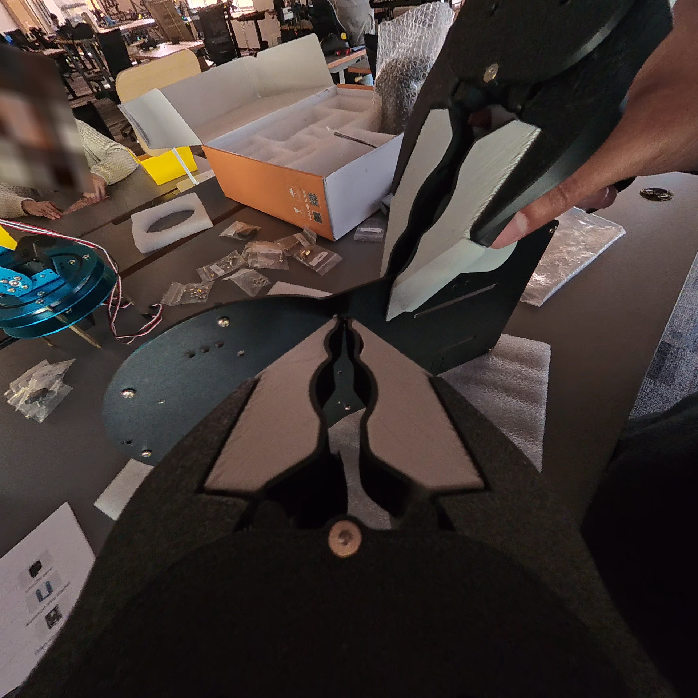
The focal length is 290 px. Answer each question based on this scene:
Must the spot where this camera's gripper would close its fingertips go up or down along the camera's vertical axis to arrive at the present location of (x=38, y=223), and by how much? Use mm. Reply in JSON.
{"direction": "up", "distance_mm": 487}

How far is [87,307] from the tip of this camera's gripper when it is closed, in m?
0.329

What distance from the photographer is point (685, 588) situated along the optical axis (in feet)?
0.464

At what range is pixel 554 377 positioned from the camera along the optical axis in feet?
0.844

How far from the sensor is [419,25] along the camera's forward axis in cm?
45.5

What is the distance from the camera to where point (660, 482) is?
0.178 m

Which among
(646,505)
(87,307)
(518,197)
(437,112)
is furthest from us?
(87,307)

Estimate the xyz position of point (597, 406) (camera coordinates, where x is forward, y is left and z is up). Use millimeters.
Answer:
(238, -202, -47)

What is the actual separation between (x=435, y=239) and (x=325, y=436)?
0.341 feet

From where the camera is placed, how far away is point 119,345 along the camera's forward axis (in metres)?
0.349

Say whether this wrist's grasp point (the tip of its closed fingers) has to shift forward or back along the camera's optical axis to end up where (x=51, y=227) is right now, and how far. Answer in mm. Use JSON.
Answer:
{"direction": "forward", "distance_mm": 992}

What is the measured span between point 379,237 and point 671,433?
347mm

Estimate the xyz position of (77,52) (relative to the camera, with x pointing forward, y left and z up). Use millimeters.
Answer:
(4305, 3989, 4358)

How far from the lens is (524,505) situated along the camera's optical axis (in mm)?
61

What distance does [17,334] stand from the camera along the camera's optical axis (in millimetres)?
304

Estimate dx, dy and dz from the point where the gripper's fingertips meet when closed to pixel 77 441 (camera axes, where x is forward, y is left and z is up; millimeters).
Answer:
(126, 258, -102)

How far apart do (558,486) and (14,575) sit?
1.324 ft

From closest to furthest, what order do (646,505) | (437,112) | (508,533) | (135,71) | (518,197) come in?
(508,533) → (518,197) → (437,112) → (646,505) → (135,71)

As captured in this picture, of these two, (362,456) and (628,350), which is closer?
(362,456)

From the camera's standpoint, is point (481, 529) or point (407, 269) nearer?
point (481, 529)

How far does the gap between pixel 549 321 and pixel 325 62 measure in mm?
681

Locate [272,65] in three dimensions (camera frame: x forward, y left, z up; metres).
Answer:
(0.681, 0.178, 0.659)

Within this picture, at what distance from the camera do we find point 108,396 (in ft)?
0.443

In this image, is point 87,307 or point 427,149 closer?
point 427,149

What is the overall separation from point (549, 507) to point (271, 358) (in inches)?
5.27

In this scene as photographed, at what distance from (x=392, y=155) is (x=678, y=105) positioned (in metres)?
0.360

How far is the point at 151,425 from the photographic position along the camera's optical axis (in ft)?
0.513
